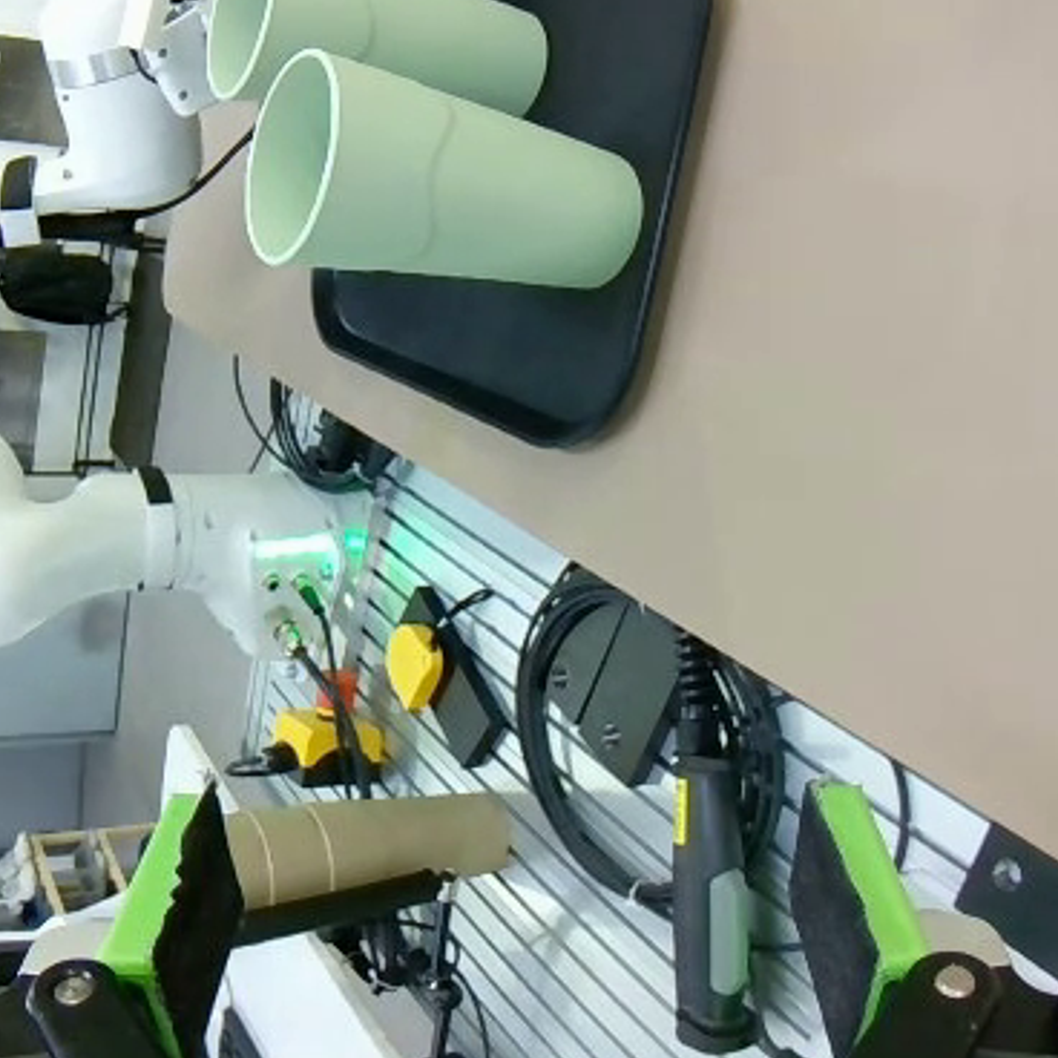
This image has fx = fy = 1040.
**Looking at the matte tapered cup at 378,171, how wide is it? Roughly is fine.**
7 centimetres

